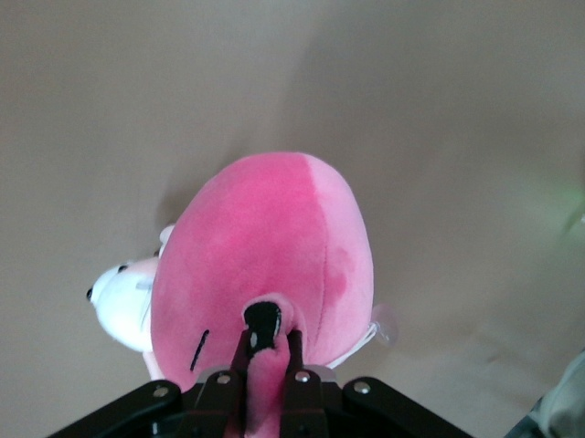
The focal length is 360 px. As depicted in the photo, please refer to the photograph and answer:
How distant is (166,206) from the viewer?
489 mm

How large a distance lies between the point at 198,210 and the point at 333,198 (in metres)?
0.07

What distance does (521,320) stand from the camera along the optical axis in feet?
2.03

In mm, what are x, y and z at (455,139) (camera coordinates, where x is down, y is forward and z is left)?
(-113, 486, -222)

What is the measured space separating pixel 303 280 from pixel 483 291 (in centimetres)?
53.6

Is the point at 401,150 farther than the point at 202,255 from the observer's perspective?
Yes

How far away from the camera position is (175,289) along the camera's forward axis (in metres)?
0.17

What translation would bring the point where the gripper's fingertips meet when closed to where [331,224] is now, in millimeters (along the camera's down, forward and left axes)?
(-58, 7, -28)

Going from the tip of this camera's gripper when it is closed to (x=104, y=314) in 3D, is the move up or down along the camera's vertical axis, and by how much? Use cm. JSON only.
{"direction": "down", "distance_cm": 3.8}

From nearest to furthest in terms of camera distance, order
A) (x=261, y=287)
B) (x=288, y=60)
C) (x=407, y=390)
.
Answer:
(x=261, y=287)
(x=288, y=60)
(x=407, y=390)

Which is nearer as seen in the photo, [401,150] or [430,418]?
[430,418]

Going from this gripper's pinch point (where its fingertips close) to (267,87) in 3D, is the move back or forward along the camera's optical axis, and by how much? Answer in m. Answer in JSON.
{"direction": "forward", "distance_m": 0.278}

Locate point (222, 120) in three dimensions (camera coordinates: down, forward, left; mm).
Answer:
(-128, 453, 92)

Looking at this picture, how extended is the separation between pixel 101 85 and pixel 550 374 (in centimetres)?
89.7

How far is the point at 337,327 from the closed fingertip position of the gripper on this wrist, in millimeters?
33

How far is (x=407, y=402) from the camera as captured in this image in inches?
4.02

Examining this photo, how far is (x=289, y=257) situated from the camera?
0.533 ft

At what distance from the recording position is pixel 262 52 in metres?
0.43

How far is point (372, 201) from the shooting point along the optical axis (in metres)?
0.51

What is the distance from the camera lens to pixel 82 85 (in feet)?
1.39

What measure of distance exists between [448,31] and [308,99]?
191 mm

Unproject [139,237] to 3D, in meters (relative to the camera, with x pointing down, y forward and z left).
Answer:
(0.025, 0.503, 0.222)

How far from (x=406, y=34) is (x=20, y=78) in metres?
0.47

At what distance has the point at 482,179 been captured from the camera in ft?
1.68

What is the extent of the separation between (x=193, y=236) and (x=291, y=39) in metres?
0.34

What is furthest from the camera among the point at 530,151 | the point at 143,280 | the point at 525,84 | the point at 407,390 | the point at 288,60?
the point at 407,390

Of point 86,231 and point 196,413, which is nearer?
point 196,413
